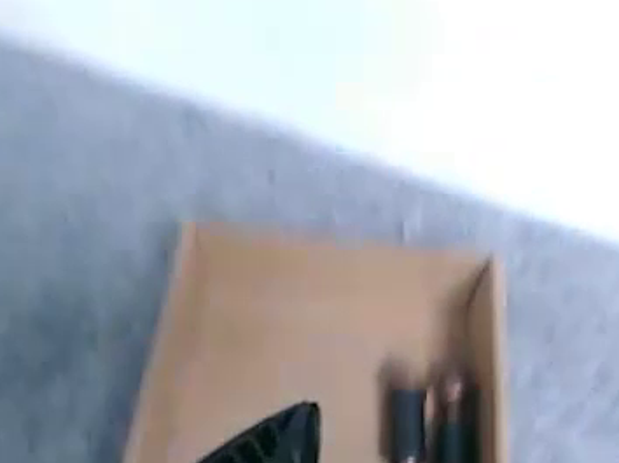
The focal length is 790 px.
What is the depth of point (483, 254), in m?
0.372
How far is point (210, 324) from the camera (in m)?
0.392
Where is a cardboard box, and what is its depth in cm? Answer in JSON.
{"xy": [277, 320], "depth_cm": 39.7}
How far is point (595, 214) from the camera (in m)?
0.437
